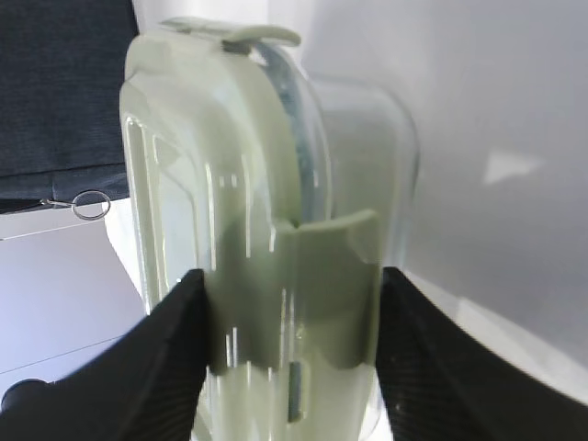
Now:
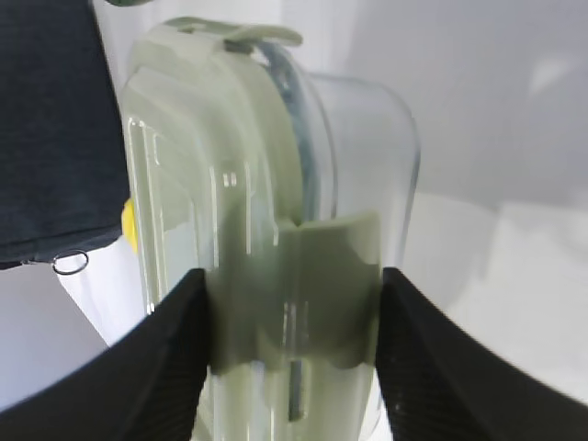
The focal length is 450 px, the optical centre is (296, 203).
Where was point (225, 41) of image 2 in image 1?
moved
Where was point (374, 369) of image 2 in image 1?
moved
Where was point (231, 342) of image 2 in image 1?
moved
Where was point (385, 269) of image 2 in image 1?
on the gripper
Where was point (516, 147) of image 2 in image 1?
[532, 107]
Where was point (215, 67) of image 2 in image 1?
moved
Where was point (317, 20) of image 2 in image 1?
out of view
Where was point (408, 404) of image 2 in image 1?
on the gripper
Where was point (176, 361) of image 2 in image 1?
on the gripper
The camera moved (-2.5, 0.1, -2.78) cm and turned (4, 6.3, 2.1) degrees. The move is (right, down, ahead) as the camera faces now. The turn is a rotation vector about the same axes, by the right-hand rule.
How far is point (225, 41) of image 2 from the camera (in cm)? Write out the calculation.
Same point in image 1: it moved, so can't triangulate
Depth ≈ 10.6 cm
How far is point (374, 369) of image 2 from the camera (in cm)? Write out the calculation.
Same point in image 1: it moved, so can't triangulate
Depth ≈ 11.5 cm
